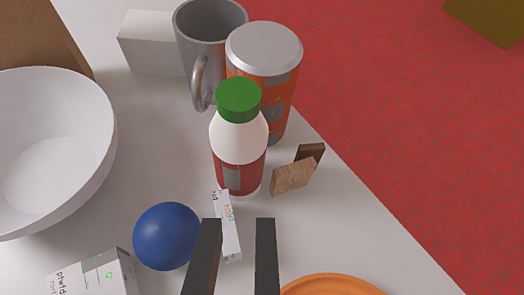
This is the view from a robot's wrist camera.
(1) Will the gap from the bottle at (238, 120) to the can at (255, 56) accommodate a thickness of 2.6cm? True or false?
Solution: false
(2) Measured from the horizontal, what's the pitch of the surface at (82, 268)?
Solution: about 0°
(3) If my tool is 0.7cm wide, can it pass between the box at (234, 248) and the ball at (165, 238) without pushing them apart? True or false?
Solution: true
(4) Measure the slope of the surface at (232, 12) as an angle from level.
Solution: about 90°
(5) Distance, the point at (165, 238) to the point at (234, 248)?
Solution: about 5.4cm
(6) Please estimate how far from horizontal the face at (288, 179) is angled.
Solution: about 90°
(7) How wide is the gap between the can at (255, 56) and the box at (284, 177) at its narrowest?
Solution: about 4.7cm
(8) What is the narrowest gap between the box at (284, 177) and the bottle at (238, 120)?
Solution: about 0.9cm
